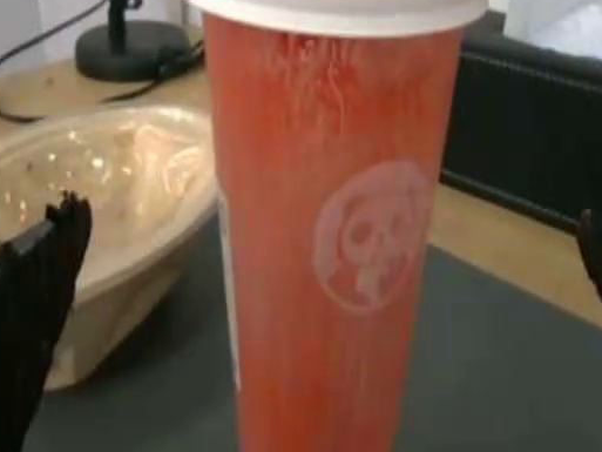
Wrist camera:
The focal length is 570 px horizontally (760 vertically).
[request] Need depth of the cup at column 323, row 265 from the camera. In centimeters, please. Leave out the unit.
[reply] 16
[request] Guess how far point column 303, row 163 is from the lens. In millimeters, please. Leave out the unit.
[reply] 143
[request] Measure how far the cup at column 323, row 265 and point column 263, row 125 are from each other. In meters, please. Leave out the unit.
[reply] 0.03
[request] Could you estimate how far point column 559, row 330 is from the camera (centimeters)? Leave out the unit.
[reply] 35
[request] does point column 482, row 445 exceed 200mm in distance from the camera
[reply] Yep.
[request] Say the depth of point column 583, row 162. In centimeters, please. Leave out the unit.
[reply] 40
